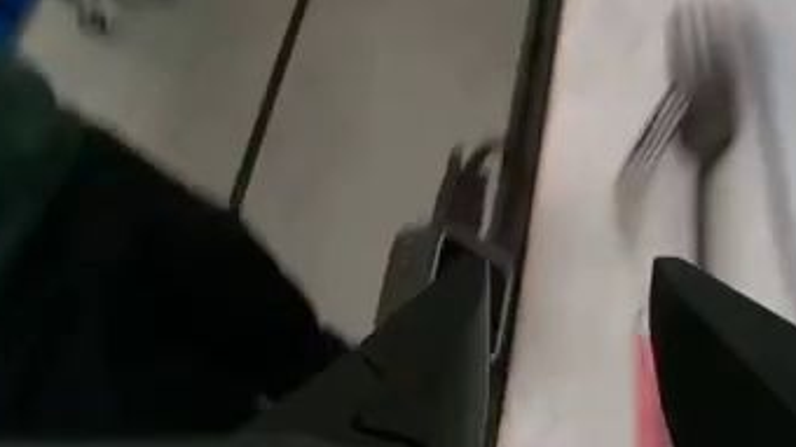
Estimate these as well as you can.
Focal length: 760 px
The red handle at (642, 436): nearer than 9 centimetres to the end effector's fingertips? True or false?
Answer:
false
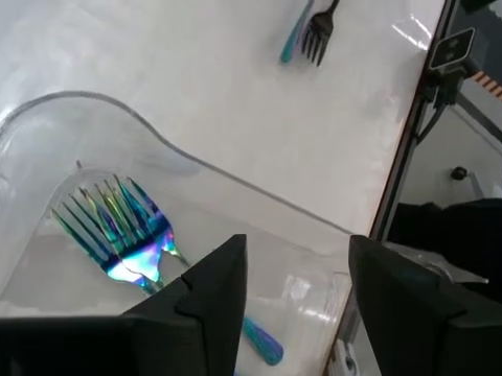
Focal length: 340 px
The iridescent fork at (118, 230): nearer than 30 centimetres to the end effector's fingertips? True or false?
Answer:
true
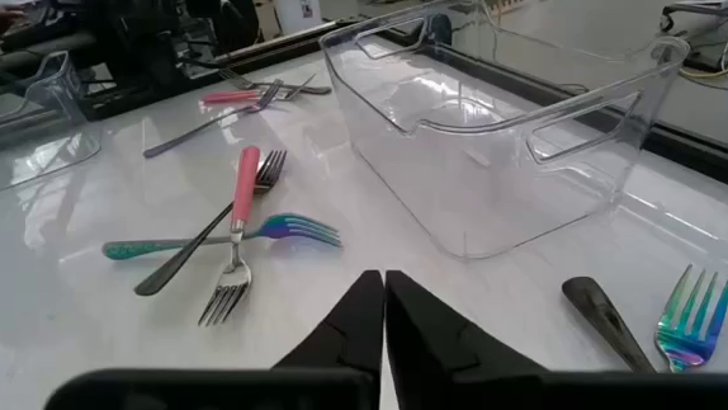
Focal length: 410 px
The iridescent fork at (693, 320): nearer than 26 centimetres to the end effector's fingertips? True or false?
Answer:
true
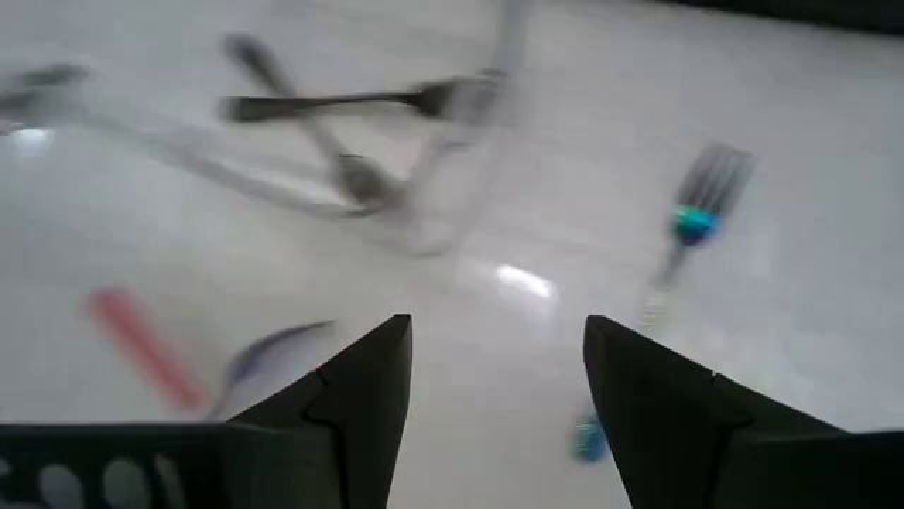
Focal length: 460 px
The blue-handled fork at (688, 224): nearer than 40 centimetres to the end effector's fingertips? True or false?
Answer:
true
